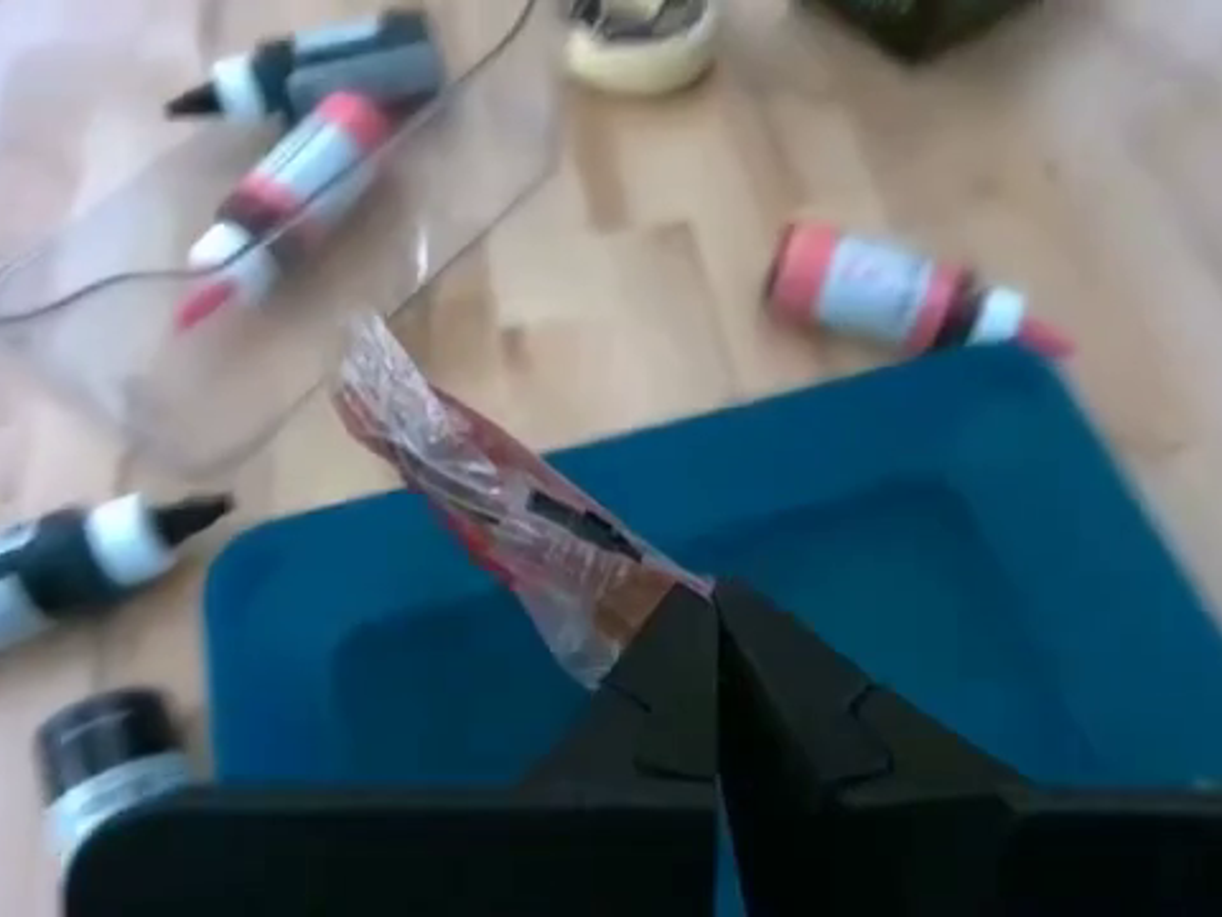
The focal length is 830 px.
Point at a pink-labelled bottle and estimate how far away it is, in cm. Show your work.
Position in the image: (861, 289)
Endpoints: (774, 262), (1070, 347)
Apparent span = √((1070 − 774)² + (347 − 262)²) = 308 px
Actual span ≈ 12.0 cm
Distance from the camera = focal length × actual span ÷ apparent span = 830 × 12.0 ÷ 308 = 32.3 cm
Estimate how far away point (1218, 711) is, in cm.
21.9
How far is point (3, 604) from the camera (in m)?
0.25
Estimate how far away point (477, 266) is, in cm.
35.1
